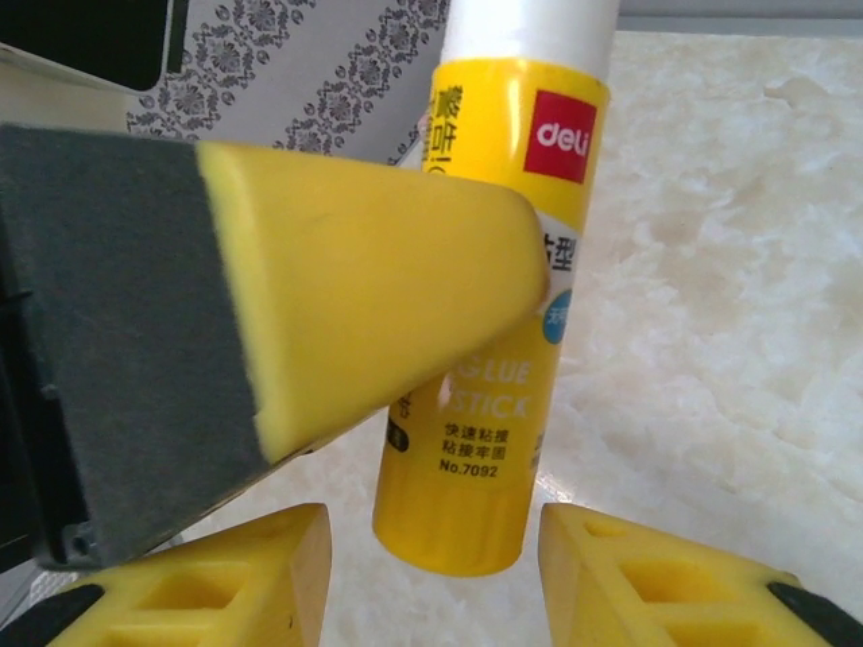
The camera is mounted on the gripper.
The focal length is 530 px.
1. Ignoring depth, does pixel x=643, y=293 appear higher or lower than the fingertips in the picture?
higher
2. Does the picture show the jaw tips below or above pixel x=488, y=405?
below
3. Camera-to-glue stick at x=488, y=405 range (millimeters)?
72mm
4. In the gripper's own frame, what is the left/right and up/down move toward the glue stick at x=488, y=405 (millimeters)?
right by 7mm, up by 32mm
